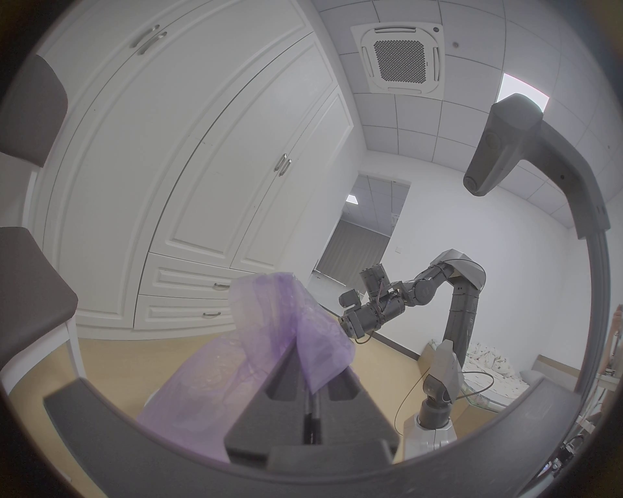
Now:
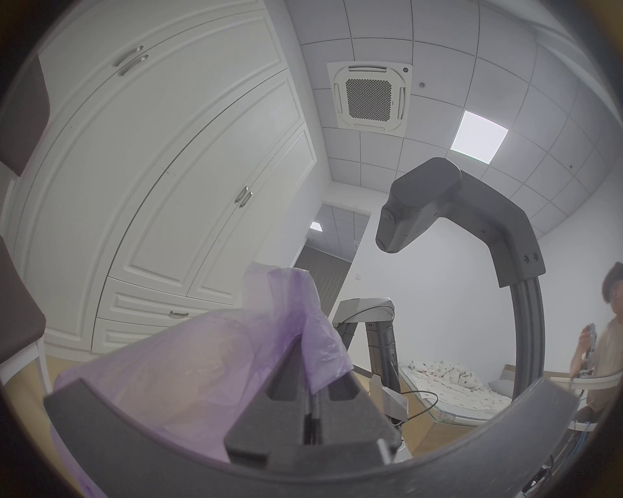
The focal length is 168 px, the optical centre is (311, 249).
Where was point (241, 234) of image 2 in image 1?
[282, 204]
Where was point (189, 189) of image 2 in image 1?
[227, 158]
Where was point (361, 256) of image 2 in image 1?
[400, 230]
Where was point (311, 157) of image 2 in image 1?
[348, 122]
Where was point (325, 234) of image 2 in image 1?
[361, 207]
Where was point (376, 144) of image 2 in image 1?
[413, 108]
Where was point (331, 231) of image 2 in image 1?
[368, 203]
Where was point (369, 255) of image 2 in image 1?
[408, 228]
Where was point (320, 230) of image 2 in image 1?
[356, 203]
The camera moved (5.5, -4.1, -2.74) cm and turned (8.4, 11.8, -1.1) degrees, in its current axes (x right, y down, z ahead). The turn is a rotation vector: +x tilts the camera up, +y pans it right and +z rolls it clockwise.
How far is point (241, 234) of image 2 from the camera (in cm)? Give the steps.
Same point in image 1: (282, 204)
Lens distortion: small
Without the rotation = (282, 204) rotated by (-8.4, -11.8, 1.1) degrees = (247, 227)
Disparity in y = 227 − 234 = -7 px, too small to triangulate
Estimated depth ≈ 94.4 cm
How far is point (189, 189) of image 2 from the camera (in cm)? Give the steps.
Same point in image 1: (227, 158)
Lens distortion: too large to triangulate
Estimated depth ≈ 57.3 cm
